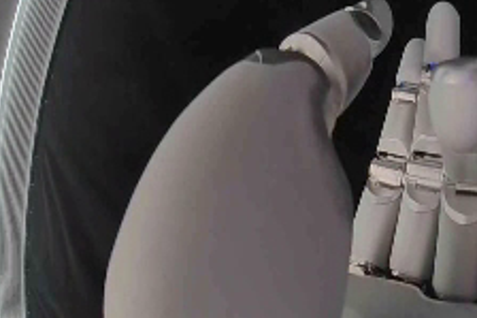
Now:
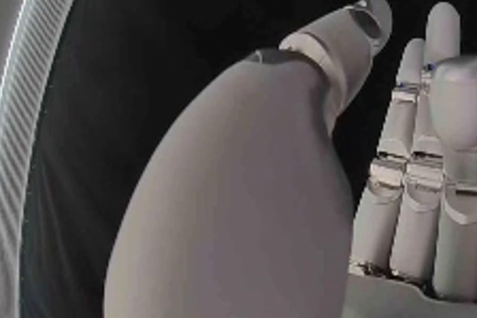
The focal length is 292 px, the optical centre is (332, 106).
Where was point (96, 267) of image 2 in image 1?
[102, 255]
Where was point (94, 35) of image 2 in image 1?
[94, 23]
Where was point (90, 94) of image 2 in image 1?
[92, 82]
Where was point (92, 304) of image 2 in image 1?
[99, 291]
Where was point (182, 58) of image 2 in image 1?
[183, 41]
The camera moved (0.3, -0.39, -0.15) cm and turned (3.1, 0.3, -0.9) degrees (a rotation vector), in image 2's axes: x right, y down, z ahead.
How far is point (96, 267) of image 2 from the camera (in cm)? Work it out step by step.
In image 1: (102, 255)
Lens distortion: too large to triangulate
Depth by eye ≈ 71.3 cm
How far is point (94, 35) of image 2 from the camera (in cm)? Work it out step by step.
In image 1: (94, 23)
Lens distortion: too large to triangulate
Depth by eye ≈ 87.2 cm
